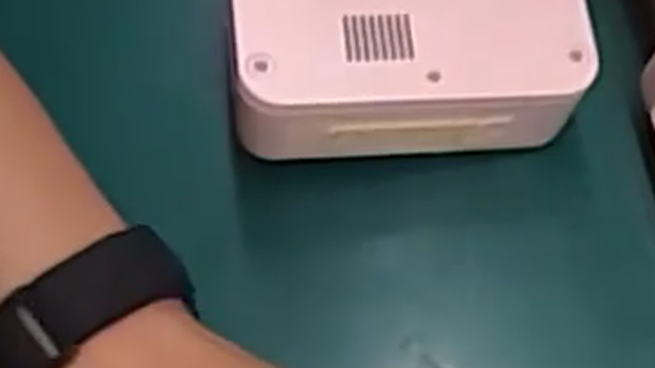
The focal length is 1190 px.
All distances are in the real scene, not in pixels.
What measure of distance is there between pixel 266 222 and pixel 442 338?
0.079m

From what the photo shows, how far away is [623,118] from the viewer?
45.6 cm

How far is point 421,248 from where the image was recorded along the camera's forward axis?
1.484 feet

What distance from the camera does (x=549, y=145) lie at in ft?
1.494

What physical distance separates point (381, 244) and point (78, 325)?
148 mm

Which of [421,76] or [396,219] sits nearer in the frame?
[421,76]

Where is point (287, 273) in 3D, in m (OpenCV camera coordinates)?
(-0.015, 0.034, 0.449)

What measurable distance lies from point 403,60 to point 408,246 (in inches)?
3.07

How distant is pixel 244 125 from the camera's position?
0.425 meters

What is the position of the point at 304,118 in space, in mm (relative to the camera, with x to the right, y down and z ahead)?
(-8, -23, 409)

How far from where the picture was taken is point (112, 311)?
0.346 metres

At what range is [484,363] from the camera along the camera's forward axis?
44.4cm

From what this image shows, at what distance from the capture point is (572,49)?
420mm

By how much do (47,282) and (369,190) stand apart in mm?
155

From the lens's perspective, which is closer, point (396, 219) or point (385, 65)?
point (385, 65)

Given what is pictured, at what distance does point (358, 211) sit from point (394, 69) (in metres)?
0.066

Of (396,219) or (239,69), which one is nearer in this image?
(239,69)

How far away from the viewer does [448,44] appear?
0.416m

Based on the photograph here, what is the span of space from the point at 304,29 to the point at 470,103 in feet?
0.209

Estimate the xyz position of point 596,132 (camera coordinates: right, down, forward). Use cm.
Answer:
(10.3, -2.0, 45.6)

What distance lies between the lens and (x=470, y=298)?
0.449 meters
